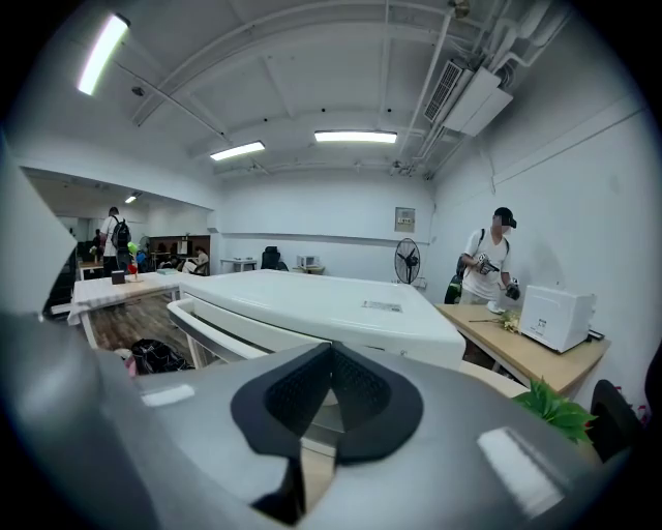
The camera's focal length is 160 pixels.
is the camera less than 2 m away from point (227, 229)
No.

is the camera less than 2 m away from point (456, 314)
Yes.

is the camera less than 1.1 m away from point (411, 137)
No.

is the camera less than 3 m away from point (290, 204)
No.

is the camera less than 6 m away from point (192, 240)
Yes.

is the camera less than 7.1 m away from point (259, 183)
Yes.

